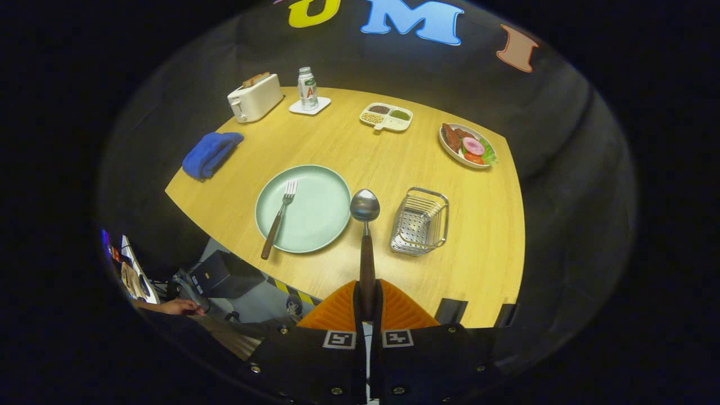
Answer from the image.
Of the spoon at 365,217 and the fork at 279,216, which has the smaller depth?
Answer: spoon
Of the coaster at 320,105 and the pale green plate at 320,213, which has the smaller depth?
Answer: pale green plate
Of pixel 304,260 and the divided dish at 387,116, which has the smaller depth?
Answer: pixel 304,260
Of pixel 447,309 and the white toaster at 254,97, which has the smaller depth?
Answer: pixel 447,309
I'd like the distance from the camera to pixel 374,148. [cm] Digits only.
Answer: 46.6
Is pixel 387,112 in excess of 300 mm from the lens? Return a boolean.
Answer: true
